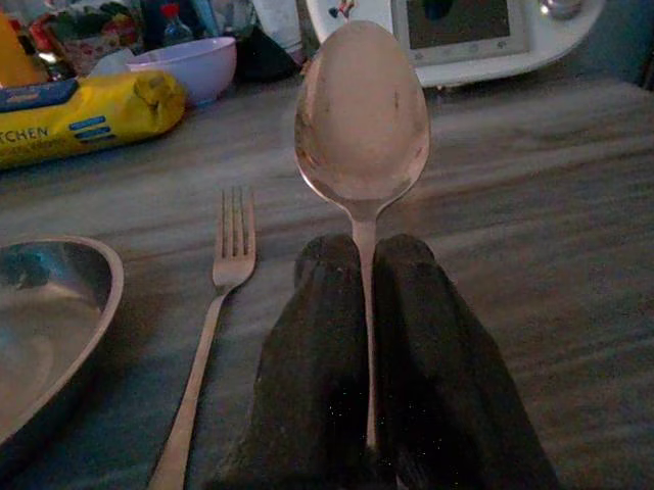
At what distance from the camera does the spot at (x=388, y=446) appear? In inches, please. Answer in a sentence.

From the lens, the spot at (x=388, y=446) is about 2.8 in away.

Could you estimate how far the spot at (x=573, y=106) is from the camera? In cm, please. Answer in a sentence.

Relative to the camera, the spot at (x=573, y=106) sits at a depth of 33.3 cm.

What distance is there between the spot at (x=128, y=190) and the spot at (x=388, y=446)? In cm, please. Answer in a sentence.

The direct distance between the spot at (x=128, y=190) and the spot at (x=388, y=446) works out to 32.3 cm.

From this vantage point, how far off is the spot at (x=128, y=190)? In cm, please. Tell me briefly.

The spot at (x=128, y=190) sits 33.6 cm from the camera.

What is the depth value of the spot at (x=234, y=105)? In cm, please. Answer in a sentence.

Relative to the camera, the spot at (x=234, y=105) sits at a depth of 49.6 cm.

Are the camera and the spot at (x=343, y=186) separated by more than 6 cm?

Yes

